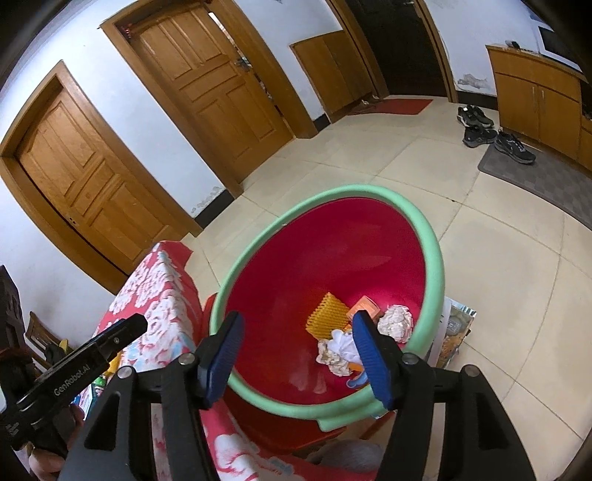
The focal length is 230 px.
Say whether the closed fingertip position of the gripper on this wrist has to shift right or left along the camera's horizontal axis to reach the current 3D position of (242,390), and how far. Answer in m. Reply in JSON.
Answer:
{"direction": "left", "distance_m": 0.049}

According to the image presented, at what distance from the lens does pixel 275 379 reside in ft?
0.823

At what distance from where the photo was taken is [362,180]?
3.723 feet

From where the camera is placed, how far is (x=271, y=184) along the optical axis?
1.606 metres

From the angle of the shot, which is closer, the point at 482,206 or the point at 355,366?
the point at 355,366

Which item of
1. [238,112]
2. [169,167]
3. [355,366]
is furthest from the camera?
[238,112]

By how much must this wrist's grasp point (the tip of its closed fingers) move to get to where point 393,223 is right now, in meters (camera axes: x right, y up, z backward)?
(0.100, 0.072, -0.091)

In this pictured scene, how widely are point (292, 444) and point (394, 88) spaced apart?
108.35 inches

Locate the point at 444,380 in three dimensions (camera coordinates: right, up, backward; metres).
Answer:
(0.056, -0.047, -0.063)

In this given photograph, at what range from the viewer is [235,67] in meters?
1.419

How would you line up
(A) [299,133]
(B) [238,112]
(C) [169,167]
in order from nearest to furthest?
(C) [169,167] → (B) [238,112] → (A) [299,133]

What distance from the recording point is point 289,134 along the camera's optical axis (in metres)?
2.025

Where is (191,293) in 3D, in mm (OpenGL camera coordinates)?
(-186, -64, -368)

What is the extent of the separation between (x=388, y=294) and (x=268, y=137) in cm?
199.2

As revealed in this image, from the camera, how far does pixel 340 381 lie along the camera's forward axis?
0.338 metres

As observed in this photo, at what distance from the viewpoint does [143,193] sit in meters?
1.465

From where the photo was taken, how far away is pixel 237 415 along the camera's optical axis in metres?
0.169

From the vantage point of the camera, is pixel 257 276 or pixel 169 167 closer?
pixel 257 276

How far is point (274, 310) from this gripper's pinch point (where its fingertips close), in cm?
21.2

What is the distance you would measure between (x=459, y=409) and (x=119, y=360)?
0.403m

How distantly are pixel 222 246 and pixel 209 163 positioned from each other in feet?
2.189

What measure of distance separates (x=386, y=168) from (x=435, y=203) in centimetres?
40.7

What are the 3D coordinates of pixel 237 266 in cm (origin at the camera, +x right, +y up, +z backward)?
(-7.7, -1.2, -28.6)

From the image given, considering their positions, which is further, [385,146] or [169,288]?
[385,146]

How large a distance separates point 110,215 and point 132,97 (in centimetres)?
97.2

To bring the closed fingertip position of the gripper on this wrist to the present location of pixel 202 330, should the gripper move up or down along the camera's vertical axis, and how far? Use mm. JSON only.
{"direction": "down", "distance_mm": 61}

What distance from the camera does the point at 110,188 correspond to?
4.262 ft
